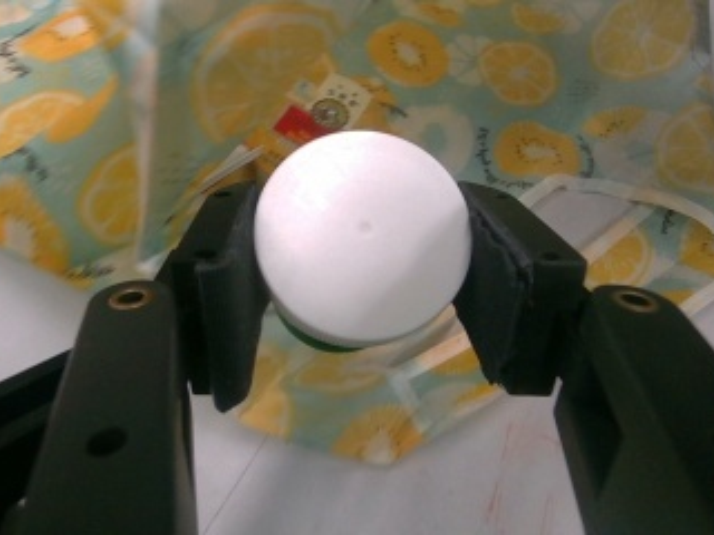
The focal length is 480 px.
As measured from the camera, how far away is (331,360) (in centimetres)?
18.8

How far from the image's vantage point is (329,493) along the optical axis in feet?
0.624

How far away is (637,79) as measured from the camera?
274 millimetres

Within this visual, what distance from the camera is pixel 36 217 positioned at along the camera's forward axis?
157 millimetres

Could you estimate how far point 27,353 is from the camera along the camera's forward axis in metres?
0.184

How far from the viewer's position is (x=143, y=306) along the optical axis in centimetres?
7.4

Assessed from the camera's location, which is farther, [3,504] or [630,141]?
[630,141]

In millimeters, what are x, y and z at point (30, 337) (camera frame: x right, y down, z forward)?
(-133, 29, 186)

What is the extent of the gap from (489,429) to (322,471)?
74 millimetres

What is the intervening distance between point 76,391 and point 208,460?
0.144m

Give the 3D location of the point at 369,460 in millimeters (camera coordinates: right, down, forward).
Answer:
(5, 77, 193)

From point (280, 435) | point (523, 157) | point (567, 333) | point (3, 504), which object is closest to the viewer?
point (3, 504)

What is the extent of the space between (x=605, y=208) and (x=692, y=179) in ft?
0.146

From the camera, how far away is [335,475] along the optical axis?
193mm

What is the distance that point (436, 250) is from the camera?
0.100 meters

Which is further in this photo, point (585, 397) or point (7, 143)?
point (7, 143)

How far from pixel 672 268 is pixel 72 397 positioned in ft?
0.912

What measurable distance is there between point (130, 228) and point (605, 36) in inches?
10.94

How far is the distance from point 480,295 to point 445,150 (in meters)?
0.174

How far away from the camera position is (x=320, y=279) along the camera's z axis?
94mm

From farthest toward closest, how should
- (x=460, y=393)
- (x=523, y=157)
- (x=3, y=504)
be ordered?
1. (x=523, y=157)
2. (x=460, y=393)
3. (x=3, y=504)

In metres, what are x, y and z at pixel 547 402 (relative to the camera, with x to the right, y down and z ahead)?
(0.084, 0.060, 0.219)

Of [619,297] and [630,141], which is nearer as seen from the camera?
[619,297]
